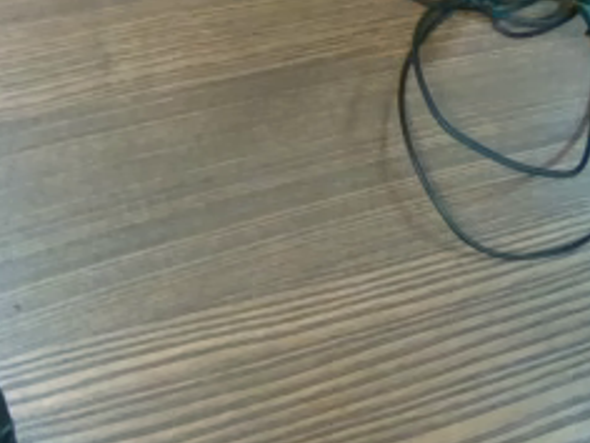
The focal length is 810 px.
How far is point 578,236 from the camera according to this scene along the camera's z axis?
0.481m

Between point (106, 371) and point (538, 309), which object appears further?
point (538, 309)

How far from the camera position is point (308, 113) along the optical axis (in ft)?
1.513

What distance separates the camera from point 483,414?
0.466 m

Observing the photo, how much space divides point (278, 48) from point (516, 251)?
7.20 inches

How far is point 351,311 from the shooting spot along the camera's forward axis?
0.458 meters

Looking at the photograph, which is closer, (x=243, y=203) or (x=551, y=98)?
(x=243, y=203)

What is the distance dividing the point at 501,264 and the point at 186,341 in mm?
183

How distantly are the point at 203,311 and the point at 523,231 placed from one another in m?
0.190

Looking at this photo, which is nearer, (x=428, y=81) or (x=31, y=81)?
(x=31, y=81)

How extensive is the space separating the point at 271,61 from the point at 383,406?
203mm

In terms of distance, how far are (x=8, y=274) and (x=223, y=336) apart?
0.112 meters

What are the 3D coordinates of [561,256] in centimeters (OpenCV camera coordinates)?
(16.1, 2.2, 47.8)

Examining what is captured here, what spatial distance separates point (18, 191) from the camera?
43.7 centimetres

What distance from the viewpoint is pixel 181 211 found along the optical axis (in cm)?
44.8

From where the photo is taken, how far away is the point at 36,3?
44.4 centimetres

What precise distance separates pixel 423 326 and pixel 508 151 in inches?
4.58

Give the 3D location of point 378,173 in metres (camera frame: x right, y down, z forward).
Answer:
(0.049, -0.027, 0.465)

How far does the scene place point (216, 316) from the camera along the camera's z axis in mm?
448

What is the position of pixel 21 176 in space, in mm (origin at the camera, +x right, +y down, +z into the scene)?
(-138, -24, 438)

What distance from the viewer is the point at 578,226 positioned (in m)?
0.481
